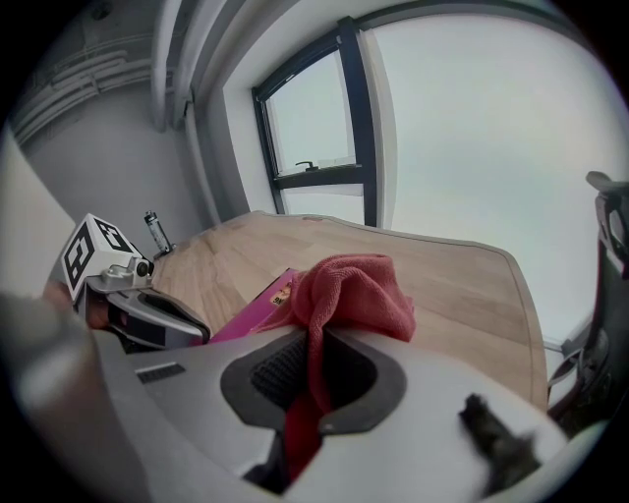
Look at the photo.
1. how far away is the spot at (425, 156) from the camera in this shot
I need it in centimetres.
53.3 centimeters
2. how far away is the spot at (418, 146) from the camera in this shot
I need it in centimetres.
53.1 centimeters
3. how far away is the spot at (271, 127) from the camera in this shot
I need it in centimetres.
102.2 centimeters
